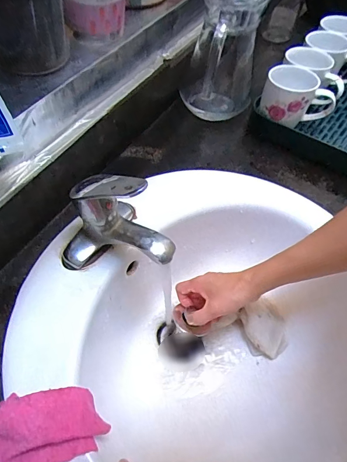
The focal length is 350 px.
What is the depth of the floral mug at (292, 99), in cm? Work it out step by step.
Edges: (259, 99), (336, 99)
Actual span ≈ 13.1 cm
Span in the image = 336 - 259 = 77 px
Distance from the camera = focal length · actual span / span in the image = 350 · 13.1 / 77 = 59.5 cm
